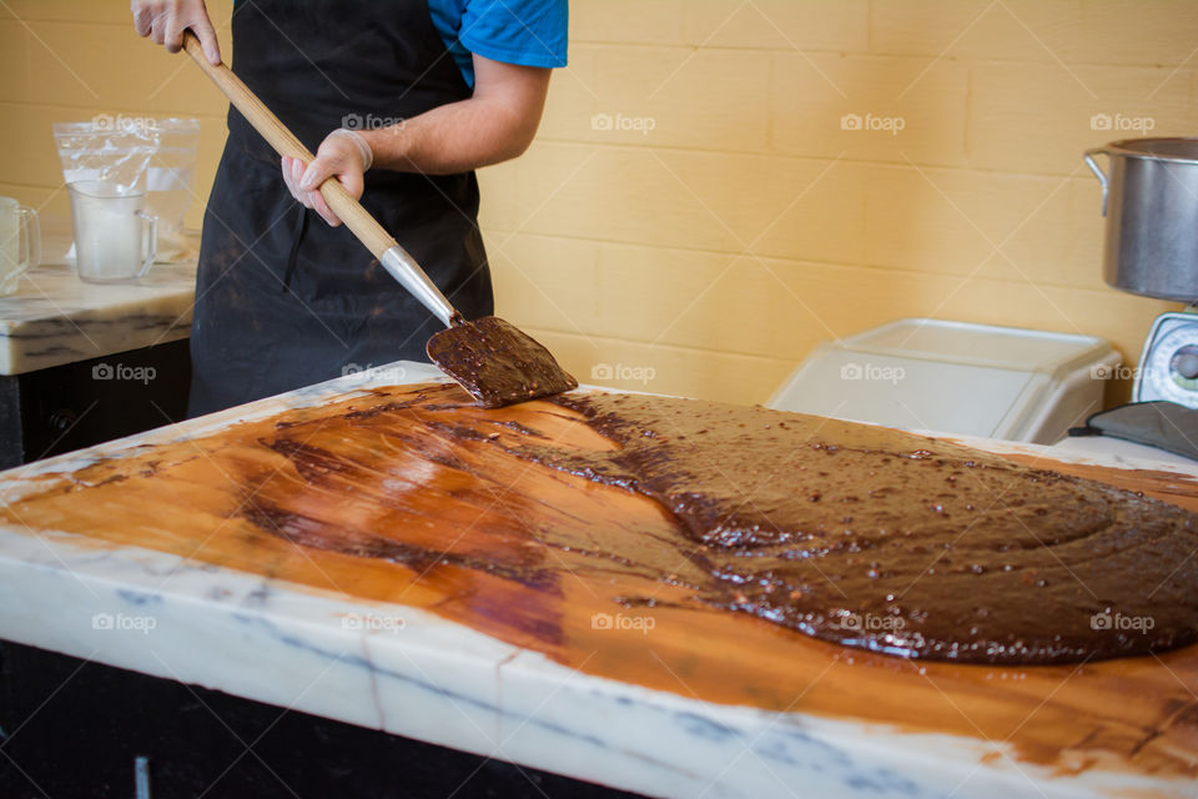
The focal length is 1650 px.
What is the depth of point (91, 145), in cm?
308.1
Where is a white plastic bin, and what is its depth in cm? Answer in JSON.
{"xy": [955, 378], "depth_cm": 311.2}
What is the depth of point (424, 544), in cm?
199.3
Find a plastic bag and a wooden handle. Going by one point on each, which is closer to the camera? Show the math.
Plastic bag: pixel (139, 166), depth ≈ 310.5 cm
Wooden handle: pixel (291, 150), depth ≈ 257.1 cm
Comparison: 257.1 < 310.5
Closer: wooden handle
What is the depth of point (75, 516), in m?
2.033
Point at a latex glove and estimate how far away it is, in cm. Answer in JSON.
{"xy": [327, 165], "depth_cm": 251.7}
